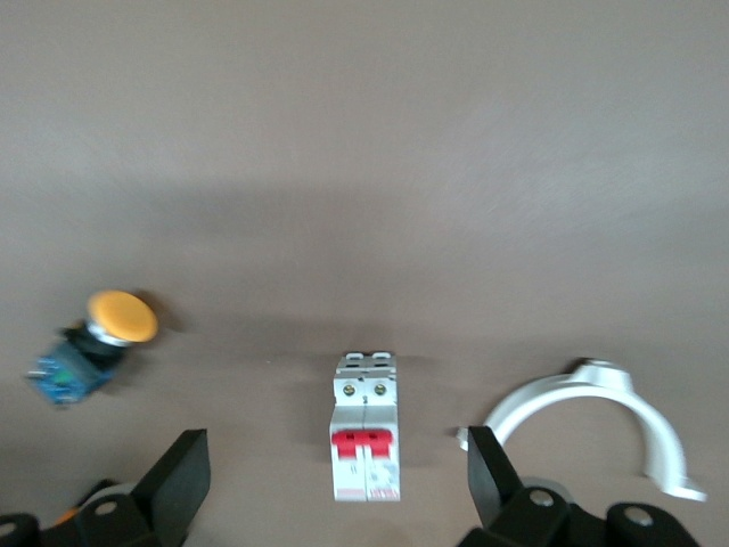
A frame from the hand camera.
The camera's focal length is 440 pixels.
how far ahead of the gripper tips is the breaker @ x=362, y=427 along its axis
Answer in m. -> 0.065 m
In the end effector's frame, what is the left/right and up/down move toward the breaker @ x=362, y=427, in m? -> 0.009 m to the right; 0.028 m down
